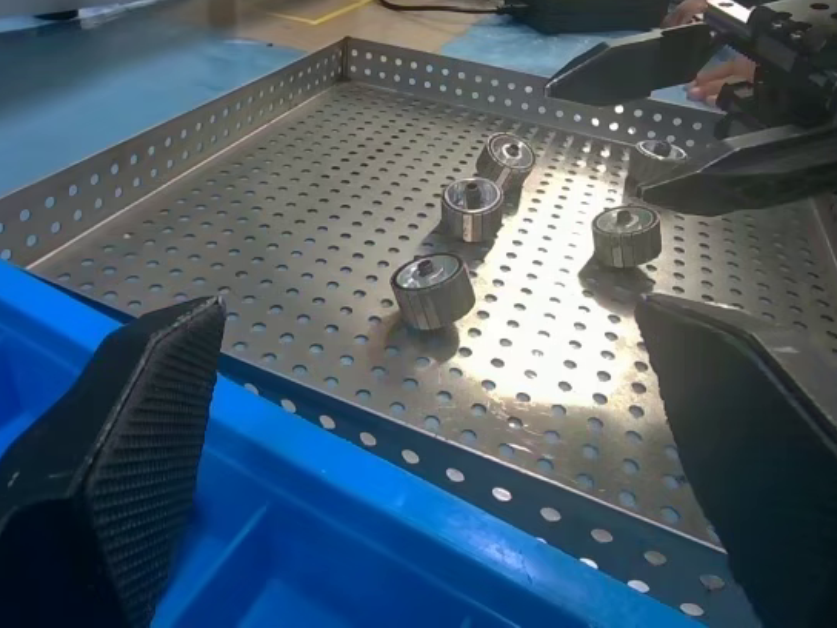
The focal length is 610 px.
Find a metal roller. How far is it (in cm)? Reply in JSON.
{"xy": [431, 288], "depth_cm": 27.4}
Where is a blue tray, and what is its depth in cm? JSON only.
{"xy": [406, 562], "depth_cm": 13.7}
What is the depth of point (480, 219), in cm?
34.4
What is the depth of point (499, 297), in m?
0.306
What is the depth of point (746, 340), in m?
0.076
